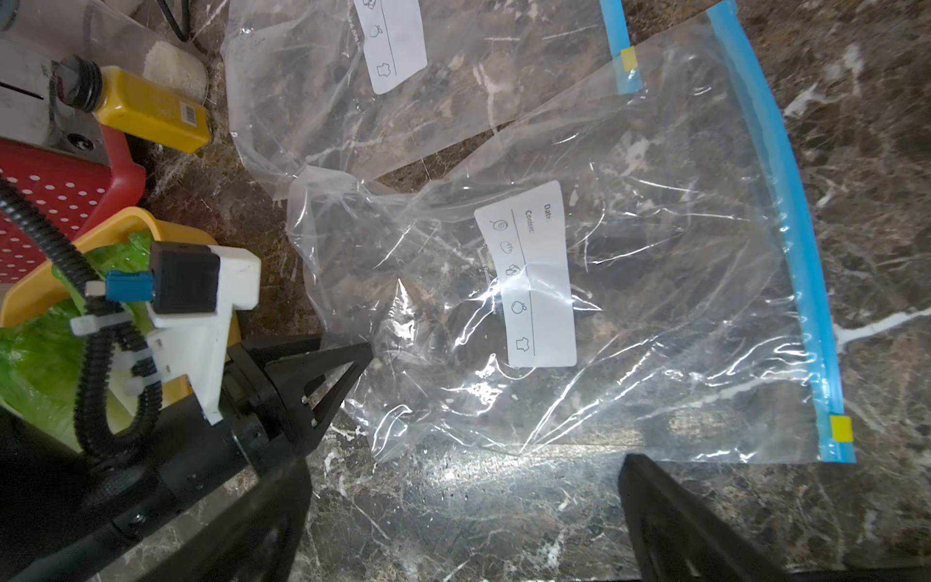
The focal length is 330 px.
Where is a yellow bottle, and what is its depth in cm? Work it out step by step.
Position in the image: (134, 105)
Edge pixels: (121, 131), (144, 79)
Apparent size = √((144 − 121)² + (131 − 79)²) = 57 px
True size ≈ 5.3 cm
Depth = focal length × true size ÷ apparent size = 330 × 5.3 ÷ 57 = 30.7 cm
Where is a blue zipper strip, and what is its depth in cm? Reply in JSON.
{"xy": [761, 110], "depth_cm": 19.8}
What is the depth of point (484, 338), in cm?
26.5
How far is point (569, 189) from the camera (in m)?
0.24
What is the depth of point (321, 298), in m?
0.32
